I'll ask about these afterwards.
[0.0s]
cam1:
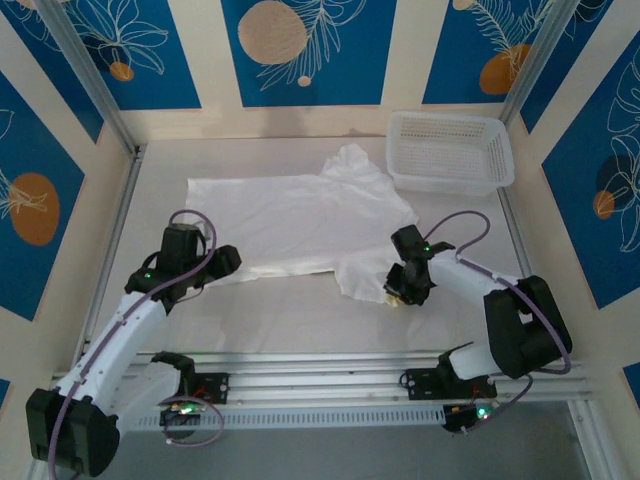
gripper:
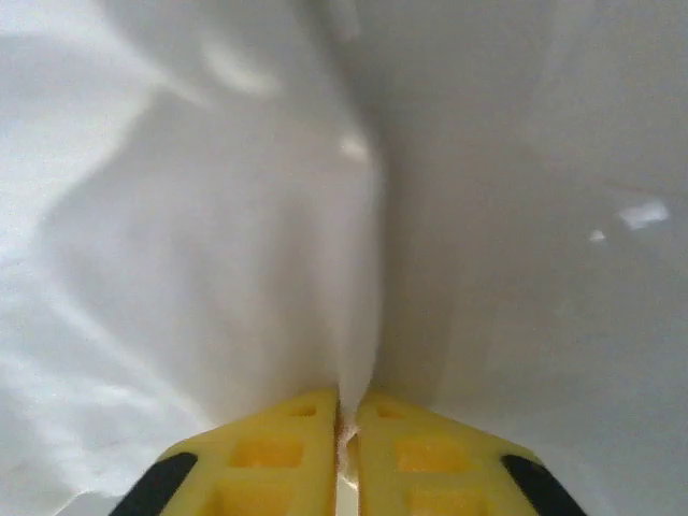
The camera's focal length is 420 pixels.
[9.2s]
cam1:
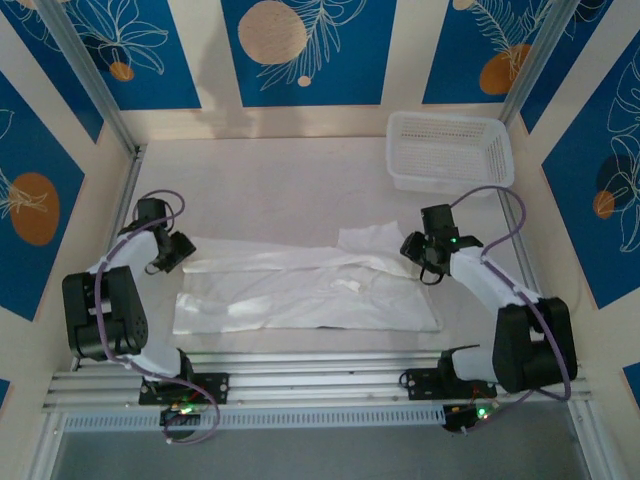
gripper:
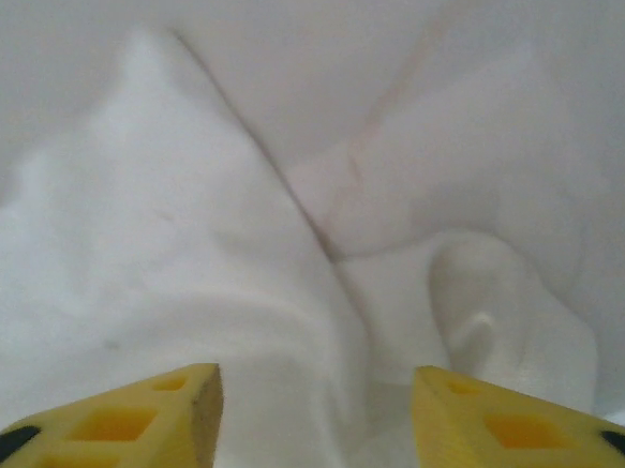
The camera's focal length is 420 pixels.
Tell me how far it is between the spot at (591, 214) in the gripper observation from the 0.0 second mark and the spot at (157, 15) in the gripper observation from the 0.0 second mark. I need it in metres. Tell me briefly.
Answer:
About 0.078 m, straight-line.
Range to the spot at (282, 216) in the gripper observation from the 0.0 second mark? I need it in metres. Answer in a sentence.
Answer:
I'd say 0.080 m.
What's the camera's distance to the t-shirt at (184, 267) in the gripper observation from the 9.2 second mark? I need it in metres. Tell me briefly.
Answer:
Roughly 0.169 m.
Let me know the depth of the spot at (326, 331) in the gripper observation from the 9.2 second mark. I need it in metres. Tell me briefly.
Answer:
Depth: 0.152 m.
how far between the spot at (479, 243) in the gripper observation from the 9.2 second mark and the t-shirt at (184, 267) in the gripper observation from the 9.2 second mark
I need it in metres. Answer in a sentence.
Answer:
The distance is about 0.111 m.
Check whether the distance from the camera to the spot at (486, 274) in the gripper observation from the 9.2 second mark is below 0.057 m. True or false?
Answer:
false
